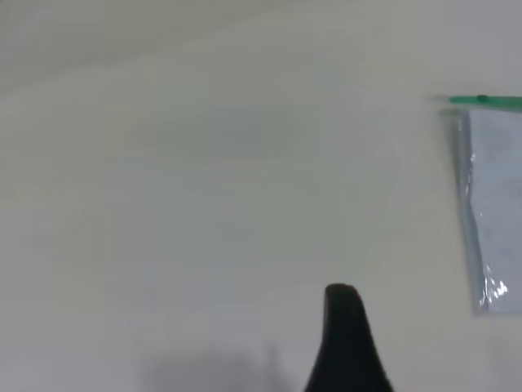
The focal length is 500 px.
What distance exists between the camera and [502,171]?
1.798 ft

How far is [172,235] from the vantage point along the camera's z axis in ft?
1.708

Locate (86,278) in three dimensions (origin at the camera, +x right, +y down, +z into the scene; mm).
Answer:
(-180, 76, 502)

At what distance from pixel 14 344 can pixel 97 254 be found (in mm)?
110

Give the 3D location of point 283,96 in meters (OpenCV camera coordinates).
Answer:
(0.020, -0.124, 0.583)

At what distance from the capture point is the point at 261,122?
57.0cm

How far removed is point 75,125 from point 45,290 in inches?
7.27

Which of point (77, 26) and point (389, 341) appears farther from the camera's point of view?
point (77, 26)

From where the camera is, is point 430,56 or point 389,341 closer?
point 389,341

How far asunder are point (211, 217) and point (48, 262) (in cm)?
16.8

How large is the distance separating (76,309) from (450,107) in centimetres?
46.2

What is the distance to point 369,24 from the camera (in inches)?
24.49

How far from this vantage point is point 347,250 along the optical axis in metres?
0.520

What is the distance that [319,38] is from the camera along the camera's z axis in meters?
0.612

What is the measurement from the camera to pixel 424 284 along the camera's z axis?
1.673 ft

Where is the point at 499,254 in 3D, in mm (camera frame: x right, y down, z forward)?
(241, 54, 521)

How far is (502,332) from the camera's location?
49.6 cm

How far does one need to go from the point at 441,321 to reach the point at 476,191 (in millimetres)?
147

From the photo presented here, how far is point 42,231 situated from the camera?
0.518m

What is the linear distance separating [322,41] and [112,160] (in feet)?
0.940
